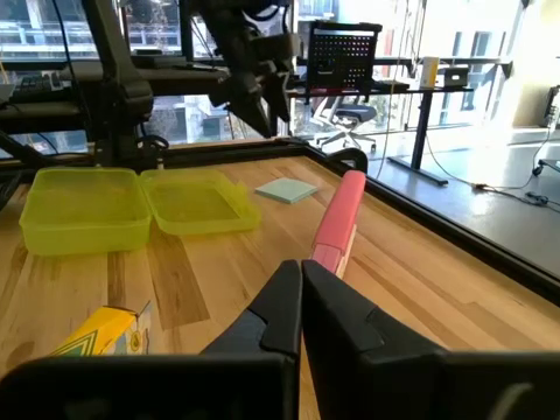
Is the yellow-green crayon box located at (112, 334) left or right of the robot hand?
The yellow-green crayon box? left.
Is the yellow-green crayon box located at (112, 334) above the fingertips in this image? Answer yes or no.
No.
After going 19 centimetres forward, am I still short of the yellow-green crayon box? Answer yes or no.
no
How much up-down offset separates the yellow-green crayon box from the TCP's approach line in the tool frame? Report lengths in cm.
Just 9.0 centimetres down.
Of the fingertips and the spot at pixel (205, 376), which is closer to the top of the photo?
The fingertips are closer to the top edge than the spot at pixel (205, 376).
